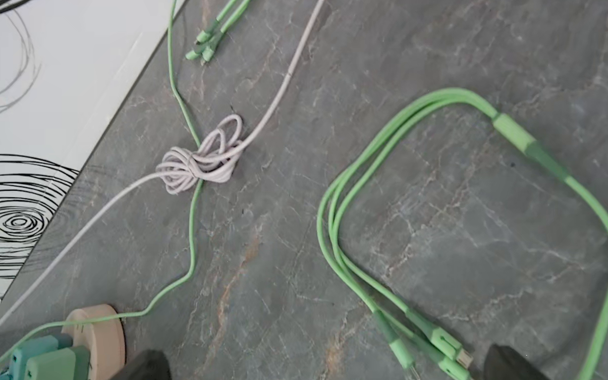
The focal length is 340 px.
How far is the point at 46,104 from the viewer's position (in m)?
0.46

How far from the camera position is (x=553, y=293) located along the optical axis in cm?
15.4

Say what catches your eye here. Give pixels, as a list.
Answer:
- coiled lilac cable [198,163]
- three-headed green cable [428,342]

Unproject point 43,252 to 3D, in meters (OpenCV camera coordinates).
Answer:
(-0.403, 0.088, 0.562)

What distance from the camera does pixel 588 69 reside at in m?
0.15

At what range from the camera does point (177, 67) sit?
376 millimetres

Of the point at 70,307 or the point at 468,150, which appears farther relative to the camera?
the point at 70,307

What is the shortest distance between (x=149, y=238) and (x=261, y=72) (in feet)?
0.69

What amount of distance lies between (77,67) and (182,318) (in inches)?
12.73

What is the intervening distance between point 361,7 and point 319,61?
4.7cm

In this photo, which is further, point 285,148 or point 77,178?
point 77,178

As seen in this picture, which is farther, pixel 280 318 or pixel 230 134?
pixel 230 134

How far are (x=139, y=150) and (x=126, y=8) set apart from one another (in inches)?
6.15

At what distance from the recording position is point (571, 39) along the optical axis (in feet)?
0.51

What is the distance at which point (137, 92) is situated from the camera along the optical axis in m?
0.43

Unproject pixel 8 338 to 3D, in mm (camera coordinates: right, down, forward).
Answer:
(-499, 234, 622)

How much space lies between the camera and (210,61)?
33.9 cm

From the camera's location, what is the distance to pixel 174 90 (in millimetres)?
371
